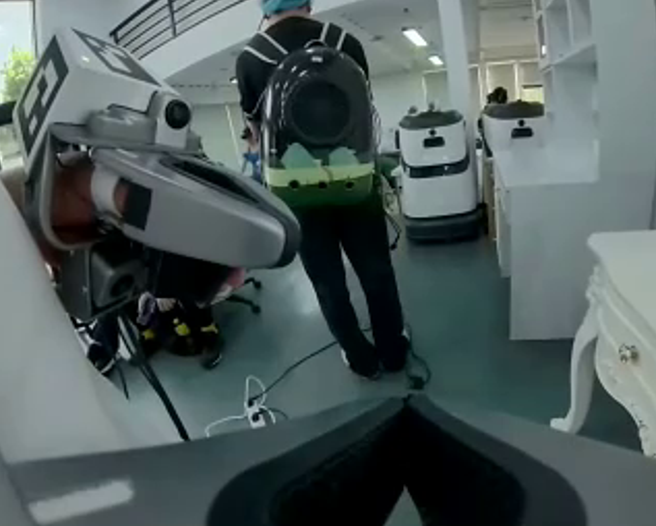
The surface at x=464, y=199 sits 7.9 ft from the camera.
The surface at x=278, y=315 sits 7.3 ft from the camera.
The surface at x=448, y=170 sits 7.6 ft from the camera.
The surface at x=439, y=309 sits 5.7 ft from the camera.
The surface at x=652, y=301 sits 1.0 ft from the camera.
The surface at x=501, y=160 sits 4.8 ft from the camera.
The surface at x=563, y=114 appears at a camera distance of 4.3 ft.
